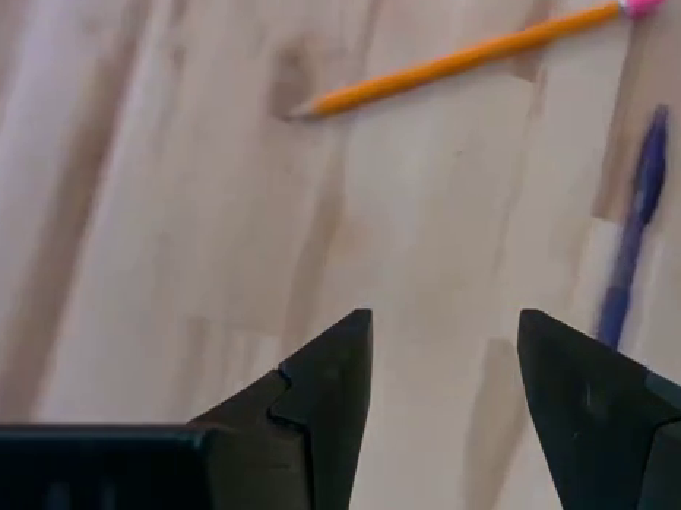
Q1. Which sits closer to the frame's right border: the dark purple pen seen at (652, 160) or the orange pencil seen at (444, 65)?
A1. the dark purple pen

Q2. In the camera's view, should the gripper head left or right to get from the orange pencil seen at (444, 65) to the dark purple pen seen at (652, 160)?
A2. right

